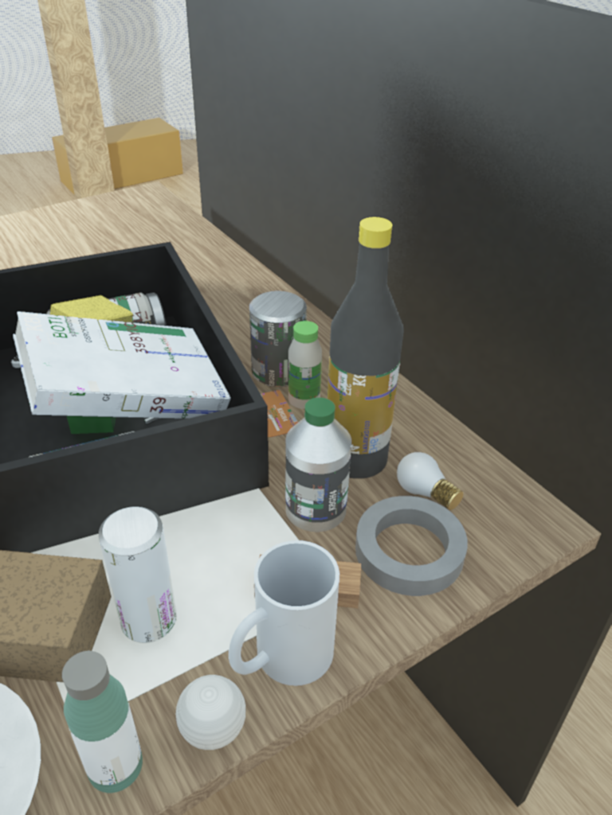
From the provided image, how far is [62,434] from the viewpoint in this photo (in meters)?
0.89

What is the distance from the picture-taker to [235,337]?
1069 mm

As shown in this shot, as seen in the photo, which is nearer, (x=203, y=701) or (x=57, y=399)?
(x=203, y=701)

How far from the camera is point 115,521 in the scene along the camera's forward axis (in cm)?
61.3

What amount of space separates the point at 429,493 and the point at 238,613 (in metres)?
0.25

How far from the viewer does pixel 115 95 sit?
378.9cm

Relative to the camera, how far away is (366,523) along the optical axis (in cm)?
76.4

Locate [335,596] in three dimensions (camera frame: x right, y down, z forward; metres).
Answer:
(0.024, 0.155, 0.595)

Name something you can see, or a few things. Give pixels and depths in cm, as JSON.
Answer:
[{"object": "can", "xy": [273, 334], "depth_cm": 92.1}, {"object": "bottle", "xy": [317, 469], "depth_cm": 72.5}]

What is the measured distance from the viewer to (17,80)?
3.62m

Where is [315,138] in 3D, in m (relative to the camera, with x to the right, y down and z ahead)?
(0.015, -0.428, 1.158)

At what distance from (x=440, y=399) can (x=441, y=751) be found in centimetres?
75.8

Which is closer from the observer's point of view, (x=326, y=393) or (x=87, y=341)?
(x=87, y=341)

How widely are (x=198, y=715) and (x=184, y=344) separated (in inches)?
16.55

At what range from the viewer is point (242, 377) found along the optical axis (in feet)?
2.61

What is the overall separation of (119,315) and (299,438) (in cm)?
30.8

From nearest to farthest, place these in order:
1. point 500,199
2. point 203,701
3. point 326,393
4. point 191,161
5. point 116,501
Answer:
point 203,701
point 116,501
point 500,199
point 326,393
point 191,161

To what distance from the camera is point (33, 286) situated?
992 mm
